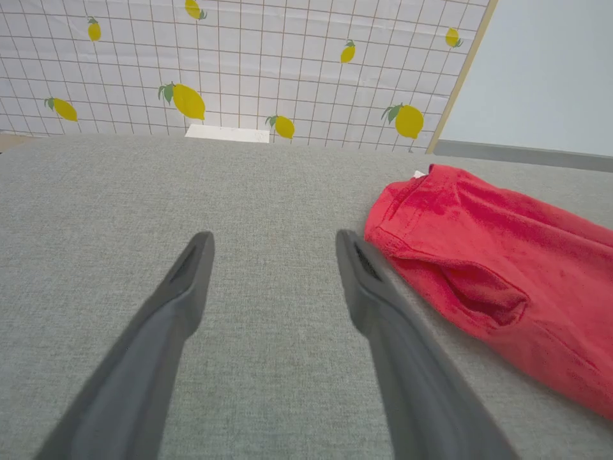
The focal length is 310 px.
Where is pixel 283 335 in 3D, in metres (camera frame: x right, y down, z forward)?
(-0.013, 0.058, 0.176)

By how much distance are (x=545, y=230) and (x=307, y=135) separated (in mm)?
653

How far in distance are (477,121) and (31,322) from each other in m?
1.163

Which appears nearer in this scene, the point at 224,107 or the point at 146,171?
the point at 146,171

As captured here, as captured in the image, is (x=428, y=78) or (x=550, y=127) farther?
(x=550, y=127)

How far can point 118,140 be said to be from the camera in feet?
1.031

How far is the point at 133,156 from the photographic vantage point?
28.7 cm

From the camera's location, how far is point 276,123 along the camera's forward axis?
79.4cm

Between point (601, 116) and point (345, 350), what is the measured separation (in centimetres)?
131.6

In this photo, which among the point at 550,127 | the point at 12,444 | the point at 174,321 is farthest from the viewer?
the point at 550,127

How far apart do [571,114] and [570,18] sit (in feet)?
0.979

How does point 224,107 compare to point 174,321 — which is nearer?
point 174,321

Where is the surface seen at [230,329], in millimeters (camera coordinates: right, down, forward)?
(-42, 55, 172)

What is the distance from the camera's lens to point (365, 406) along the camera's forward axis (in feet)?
0.519

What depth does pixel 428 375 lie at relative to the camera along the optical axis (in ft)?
0.215

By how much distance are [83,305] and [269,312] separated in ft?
0.354

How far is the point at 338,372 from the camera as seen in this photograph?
16.8cm

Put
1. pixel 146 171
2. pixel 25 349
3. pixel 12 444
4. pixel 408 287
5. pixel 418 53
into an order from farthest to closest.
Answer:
pixel 418 53
pixel 146 171
pixel 408 287
pixel 25 349
pixel 12 444

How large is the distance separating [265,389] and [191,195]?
16.4 cm

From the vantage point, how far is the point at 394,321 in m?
0.078

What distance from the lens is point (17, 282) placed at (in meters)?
0.171

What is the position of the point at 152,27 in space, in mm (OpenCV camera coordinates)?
(-328, -436, 615)

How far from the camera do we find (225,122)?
778 mm
